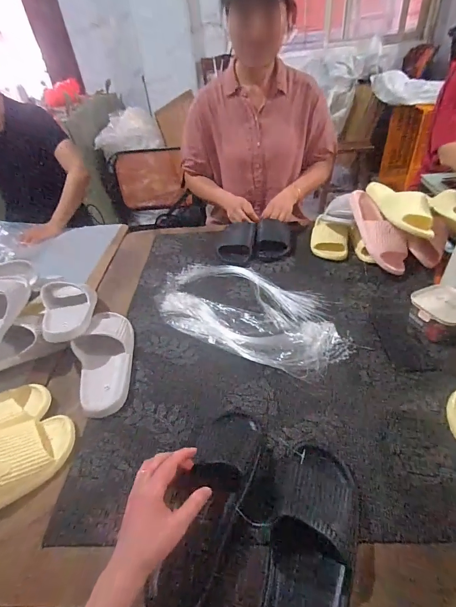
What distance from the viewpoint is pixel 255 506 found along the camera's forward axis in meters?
0.444

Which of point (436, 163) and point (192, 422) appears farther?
point (436, 163)

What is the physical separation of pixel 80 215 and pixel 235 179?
0.644m

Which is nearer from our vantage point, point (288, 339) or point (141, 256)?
point (288, 339)

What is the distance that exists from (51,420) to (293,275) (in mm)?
650

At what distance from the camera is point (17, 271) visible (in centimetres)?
82.9

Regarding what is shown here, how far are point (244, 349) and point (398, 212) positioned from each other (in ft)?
1.736

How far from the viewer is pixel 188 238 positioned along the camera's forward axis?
3.340ft

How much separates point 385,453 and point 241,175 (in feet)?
2.945

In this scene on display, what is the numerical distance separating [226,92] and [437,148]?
2.540 feet

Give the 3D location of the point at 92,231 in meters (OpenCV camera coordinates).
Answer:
(-0.528, -0.280, 1.290)

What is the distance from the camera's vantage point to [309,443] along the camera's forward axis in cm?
51.9

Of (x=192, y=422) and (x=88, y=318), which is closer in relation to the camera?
(x=192, y=422)

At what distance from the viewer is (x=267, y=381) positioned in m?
0.643

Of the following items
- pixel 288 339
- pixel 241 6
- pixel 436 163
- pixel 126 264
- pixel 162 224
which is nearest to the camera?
pixel 288 339

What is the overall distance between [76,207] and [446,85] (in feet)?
4.643

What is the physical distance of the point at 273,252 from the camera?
3.074 feet

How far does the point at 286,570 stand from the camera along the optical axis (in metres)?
0.401

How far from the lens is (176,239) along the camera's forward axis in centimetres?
101.7

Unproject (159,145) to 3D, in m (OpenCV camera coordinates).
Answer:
(-0.496, -1.151, 2.403)

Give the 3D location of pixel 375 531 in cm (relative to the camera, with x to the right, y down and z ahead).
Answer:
(19.5, 30.3, 43.8)

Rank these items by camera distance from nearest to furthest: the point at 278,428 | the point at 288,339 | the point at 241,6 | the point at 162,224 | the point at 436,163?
the point at 278,428
the point at 288,339
the point at 241,6
the point at 436,163
the point at 162,224

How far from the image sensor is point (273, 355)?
67.5 cm
